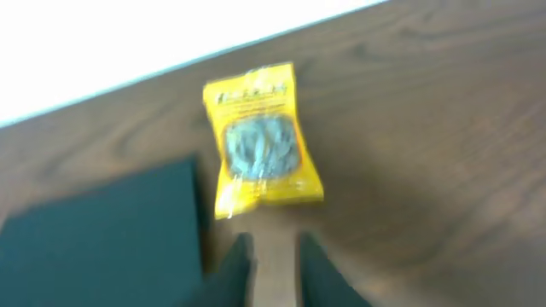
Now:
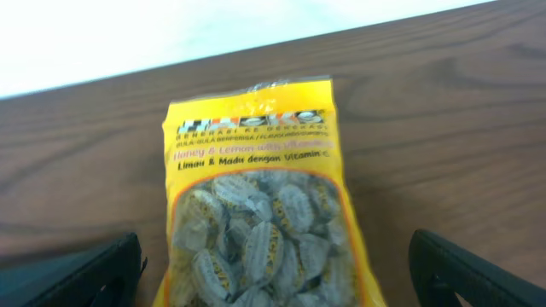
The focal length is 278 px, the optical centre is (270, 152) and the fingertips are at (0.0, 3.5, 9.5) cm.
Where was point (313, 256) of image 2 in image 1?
[282, 149]
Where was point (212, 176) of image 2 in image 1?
[235, 119]
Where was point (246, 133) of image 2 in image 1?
[248, 97]
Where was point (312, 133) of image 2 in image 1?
[281, 95]
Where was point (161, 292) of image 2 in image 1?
[222, 171]
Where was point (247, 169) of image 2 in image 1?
[250, 115]
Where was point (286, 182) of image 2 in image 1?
[269, 119]
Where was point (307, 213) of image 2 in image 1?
[279, 132]
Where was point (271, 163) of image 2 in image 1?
[262, 111]
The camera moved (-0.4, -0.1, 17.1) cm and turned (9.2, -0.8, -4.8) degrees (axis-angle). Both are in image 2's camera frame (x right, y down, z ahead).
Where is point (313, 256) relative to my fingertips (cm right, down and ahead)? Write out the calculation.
Match in image 1: (282, 149)
Lens distortion: small
Corrected for the turn = (282, 149) rotated by (-9.2, 0.8, 4.8) degrees = (284, 195)
Parallax in y = 195 − 256 = -61 px
Pixels from centre = 195 − 152 = 43 px
Depth = (focal length × move down − pixels from centre × move ahead) ÷ parallax = (278 × (-0.1) − 43 × 17.1) ÷ (-61) = (-27.8 − 735.3) ÷ (-61) = -763.1 ÷ (-61) = 12.5 cm
Right of the camera = (x − centre x) × depth ÷ focal length = (313 − 270) × 12.5 ÷ 278 = 1.9 cm
Down from the camera = (y − centre y) × depth ÷ focal length = (256 − 152) × 12.5 ÷ 278 = 4.7 cm
Offset = (right, down, depth) − fingertips = (1.9, 4.7, 12.5) − (0.0, 3.5, 9.5) = (1.9, 1.2, 3.0) cm
Between the fingers? no
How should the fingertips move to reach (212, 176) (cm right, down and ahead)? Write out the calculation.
Match in image 1: (235, 119)
Lens distortion: small
Corrected for the turn = (235, 119) rotated by (-9.2, 0.8, 4.8) degrees = (240, 161)
Parallax in x = 240 − 212 = 28 px
Pixels from centre = 240 − 270 = -30 px
Depth = (focal length × move right − pixels from centre × move ahead) ÷ parallax = (278 × (-0.4) − (-30) × 17.1) ÷ 28 = (-111.2 − (-513)) ÷ 28 = 401.8 ÷ 28 = 14.3 cm
Right of the camera = (x − centre x) × depth ÷ focal length = (212 − 270) × 14.3 ÷ 278 = -3.0 cm
Down from the camera = (y − centre y) × depth ÷ focal length = (176 − 152) × 14.3 ÷ 278 = 1.2 cm
Offset = (right, down, depth) − fingertips = (-3.0, 1.2, 14.3) − (0.0, 3.5, 9.5) = (-3.0, -2.3, 4.8) cm
Between the fingers? no
